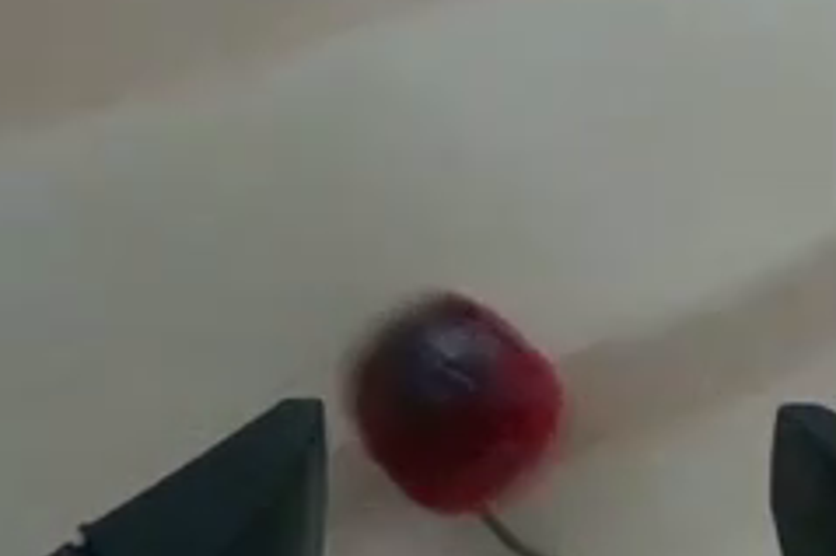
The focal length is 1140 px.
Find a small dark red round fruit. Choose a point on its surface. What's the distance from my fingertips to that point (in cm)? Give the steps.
Where the fingertips would meet: at (555, 451), depth ≈ 11.0 cm
Small dark red round fruit: at (459, 393), depth ≈ 11.6 cm
Forward = object depth - fingertip depth = 11.6 - 11.0 = 0.6 cm
Right of the fingertips ≈ -0.9 cm
Down from the fingertips ≈ -0.5 cm
Straight-line distance = sqrt(forward^2 + right^2 + down^2) = sqrt(0.6^2 + (-0.9)^2 + (-0.5)^2) = 1.2 cm
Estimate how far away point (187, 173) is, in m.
0.124
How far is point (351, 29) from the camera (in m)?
0.128
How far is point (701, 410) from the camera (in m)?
0.144
